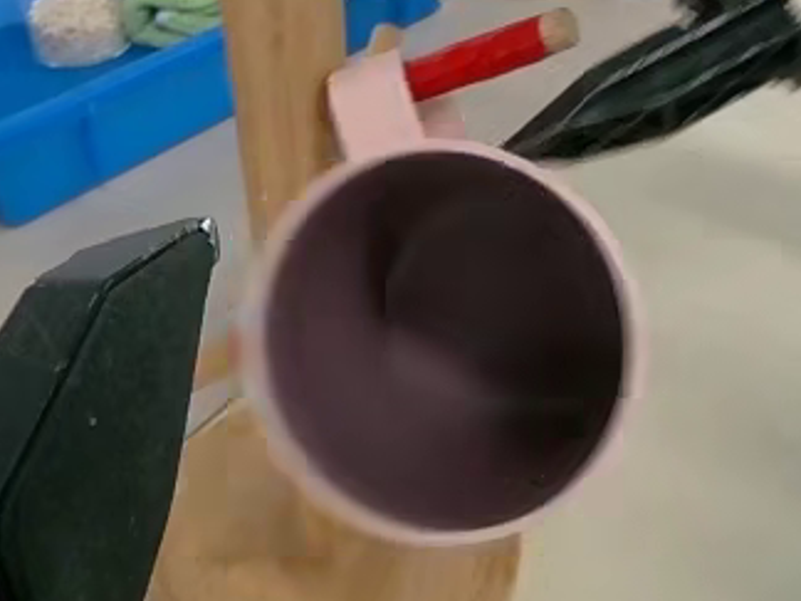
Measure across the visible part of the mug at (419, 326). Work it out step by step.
Real size ≈ 7.9 cm
Edges: (296, 480), (542, 173)
Size in the image = √((542 − 296)² + (480 − 173)²) = 393 px
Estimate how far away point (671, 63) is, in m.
0.23
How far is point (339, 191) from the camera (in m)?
0.21
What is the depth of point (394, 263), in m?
0.23
